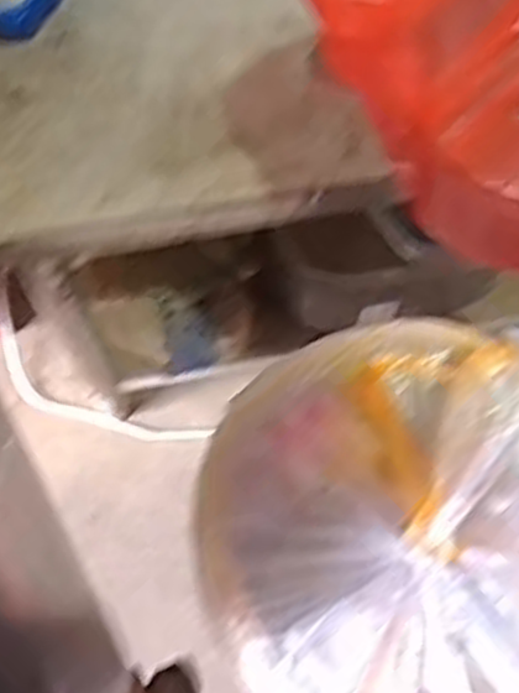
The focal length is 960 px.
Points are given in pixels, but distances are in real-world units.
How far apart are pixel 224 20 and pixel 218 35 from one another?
0.044ft

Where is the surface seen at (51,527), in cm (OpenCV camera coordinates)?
(-22.3, 19.4, 101.3)

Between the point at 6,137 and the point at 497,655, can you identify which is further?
the point at 6,137

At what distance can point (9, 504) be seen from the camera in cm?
99.5

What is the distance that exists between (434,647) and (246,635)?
0.066m

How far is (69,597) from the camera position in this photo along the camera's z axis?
0.989 meters

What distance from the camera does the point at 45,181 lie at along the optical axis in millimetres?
648

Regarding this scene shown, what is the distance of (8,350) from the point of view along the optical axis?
1.294m

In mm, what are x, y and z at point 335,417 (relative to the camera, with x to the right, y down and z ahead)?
(26, 24, 323)

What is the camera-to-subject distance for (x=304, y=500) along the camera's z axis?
0.324m

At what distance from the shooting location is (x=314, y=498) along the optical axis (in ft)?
1.060

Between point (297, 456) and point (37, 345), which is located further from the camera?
point (37, 345)

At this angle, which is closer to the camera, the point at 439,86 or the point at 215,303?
the point at 439,86

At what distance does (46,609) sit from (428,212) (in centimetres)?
66.8

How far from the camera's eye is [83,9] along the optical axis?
69.4cm

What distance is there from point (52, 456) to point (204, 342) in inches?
10.80

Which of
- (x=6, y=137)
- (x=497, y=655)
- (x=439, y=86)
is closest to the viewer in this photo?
(x=497, y=655)

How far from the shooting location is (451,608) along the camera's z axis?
0.323 m

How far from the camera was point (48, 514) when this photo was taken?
101.2 cm

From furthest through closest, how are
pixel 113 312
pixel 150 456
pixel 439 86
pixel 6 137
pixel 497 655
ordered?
pixel 150 456 > pixel 113 312 > pixel 6 137 > pixel 439 86 > pixel 497 655

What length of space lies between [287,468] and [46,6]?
472 mm

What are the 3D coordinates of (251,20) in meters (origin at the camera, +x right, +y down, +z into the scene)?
(-0.006, -0.228, 0.698)

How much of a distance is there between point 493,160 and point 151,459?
0.902 meters
